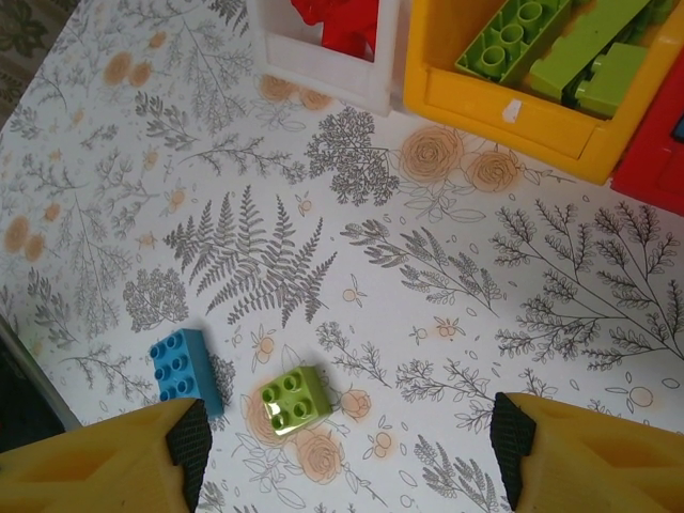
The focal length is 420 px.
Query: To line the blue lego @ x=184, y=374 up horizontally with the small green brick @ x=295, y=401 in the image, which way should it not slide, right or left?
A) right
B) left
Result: B) left
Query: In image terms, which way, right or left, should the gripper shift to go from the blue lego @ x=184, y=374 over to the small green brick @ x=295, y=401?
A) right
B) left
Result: A) right
